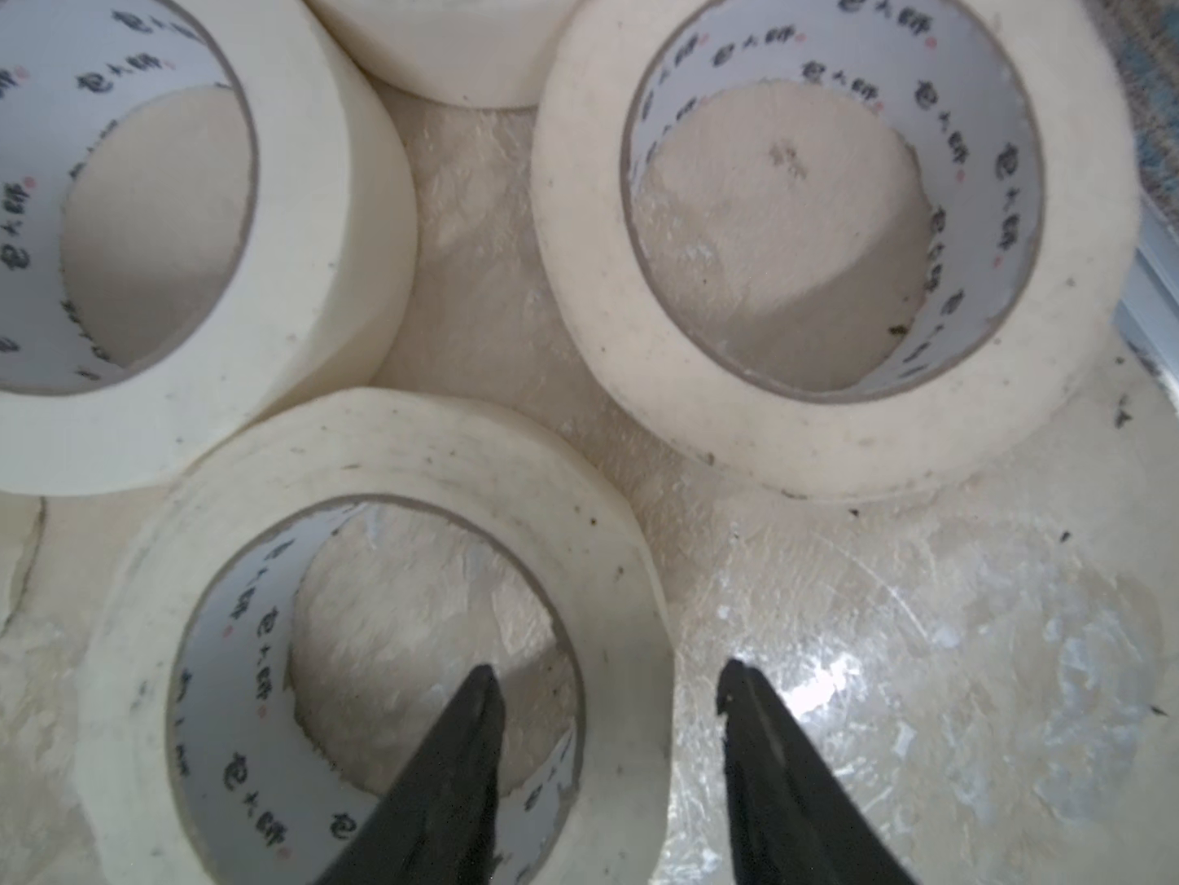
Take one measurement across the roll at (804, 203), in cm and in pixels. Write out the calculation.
Real size: about 11.5 cm
Edges: (533, 203), (1137, 203)
Apparent size = 1137 - 533 = 604 px
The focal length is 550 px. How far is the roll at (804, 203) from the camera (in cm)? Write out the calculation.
Distance = focal length * real size / apparent size = 550 * 11.5 / 604 = 10.5 cm
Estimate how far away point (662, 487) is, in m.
0.14
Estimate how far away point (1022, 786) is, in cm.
13.5
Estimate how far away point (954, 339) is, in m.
0.11
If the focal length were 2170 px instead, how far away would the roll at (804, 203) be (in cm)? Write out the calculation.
Distance = focal length * real size / apparent size = 2170 * 11.5 / 604 = 41.3 cm
